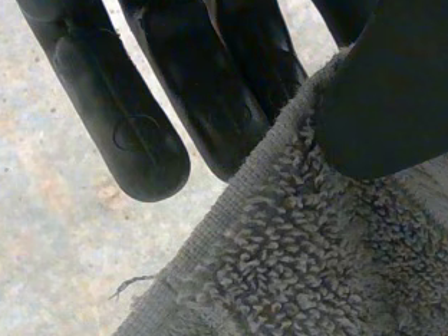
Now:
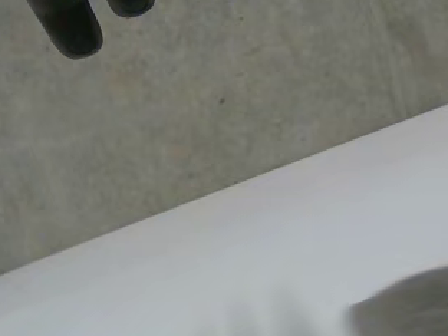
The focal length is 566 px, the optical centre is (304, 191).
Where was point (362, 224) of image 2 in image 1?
out of view
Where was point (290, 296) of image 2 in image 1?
out of view
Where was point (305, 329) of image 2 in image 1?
out of view
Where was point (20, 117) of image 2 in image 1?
out of view
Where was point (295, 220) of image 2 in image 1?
out of view
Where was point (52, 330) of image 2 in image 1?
out of view
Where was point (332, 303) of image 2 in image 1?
out of view
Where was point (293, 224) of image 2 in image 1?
out of view
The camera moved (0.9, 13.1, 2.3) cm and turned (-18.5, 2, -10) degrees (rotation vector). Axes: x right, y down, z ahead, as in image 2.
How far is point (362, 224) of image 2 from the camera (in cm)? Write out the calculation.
In image 1: out of view, so can't triangulate
Depth by eye: about 46.3 cm
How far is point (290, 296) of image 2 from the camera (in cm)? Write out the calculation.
In image 1: out of view, so can't triangulate
Depth by eye: about 39.1 cm
